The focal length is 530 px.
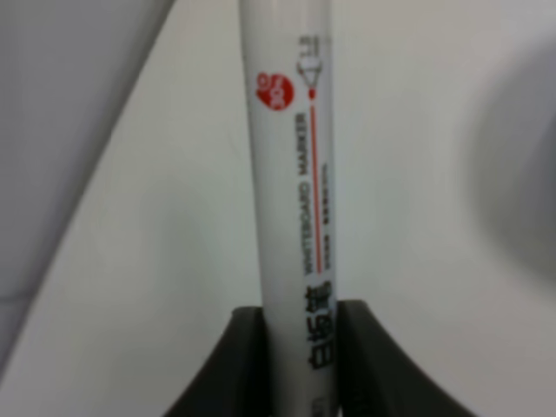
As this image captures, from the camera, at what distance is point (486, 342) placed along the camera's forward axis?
213mm

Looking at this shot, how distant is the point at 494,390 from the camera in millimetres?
212

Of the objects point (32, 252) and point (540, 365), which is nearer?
point (540, 365)

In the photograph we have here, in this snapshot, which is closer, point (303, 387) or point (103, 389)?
point (303, 387)

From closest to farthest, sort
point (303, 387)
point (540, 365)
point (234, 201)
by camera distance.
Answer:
point (303, 387) < point (540, 365) < point (234, 201)

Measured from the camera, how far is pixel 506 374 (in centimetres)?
21.1

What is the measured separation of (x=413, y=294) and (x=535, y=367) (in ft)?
0.175

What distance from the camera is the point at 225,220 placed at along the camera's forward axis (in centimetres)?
24.4

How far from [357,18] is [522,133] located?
0.273ft

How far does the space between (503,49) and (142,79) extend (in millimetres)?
161

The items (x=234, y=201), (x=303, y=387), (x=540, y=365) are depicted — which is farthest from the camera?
(x=234, y=201)

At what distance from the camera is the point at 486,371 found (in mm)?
213

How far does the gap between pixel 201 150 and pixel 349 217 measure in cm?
7.7

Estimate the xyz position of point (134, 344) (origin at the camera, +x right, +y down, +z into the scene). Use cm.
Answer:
(-7.2, 6.4, 25.7)

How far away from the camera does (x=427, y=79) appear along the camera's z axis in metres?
0.220

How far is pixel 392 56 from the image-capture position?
8.81 inches

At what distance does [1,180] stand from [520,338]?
23.2 centimetres

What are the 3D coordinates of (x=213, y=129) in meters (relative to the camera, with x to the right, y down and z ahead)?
(-0.032, -0.038, 0.246)

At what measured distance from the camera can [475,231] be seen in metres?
0.214

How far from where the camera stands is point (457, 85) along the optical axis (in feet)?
0.711

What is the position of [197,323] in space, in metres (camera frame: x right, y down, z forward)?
(-0.040, 0.052, 0.247)

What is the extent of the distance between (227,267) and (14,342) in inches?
5.00
